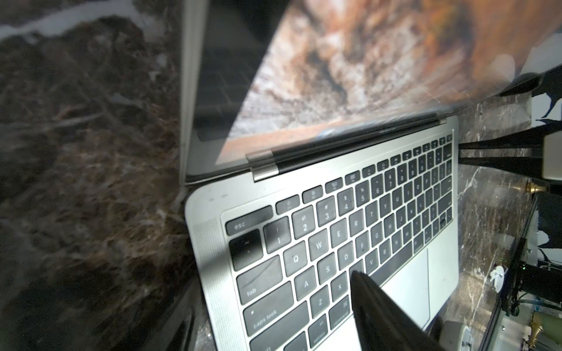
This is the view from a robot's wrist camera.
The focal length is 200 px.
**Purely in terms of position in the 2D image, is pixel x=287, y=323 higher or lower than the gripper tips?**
lower

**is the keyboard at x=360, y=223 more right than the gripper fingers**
yes

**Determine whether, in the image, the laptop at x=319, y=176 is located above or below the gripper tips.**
above

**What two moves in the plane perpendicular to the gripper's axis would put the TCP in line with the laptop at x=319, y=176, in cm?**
2.8 cm right; 2.7 cm up

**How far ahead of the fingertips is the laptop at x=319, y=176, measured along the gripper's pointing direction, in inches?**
2.0 in

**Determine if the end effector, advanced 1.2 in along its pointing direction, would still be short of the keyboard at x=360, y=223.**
yes

